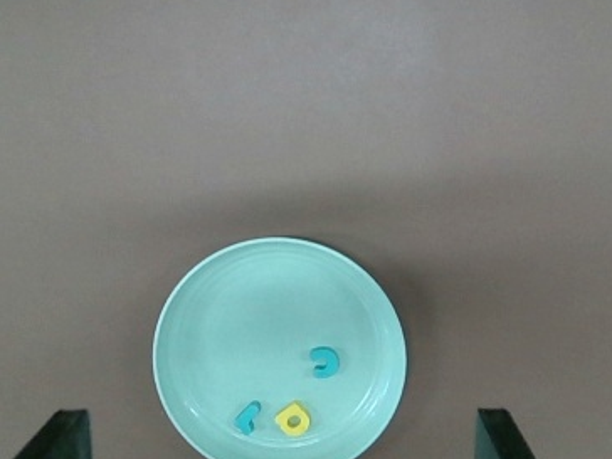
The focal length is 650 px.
How much more forward travel do the fingers need to be level with the green plate located at (x=244, y=320) (mm)?
=> Still 358 millimetres.
How far do I need to slide sideways to line up with the green plate located at (x=244, y=320) (mm)?
=> Best guess: 57 millimetres left.
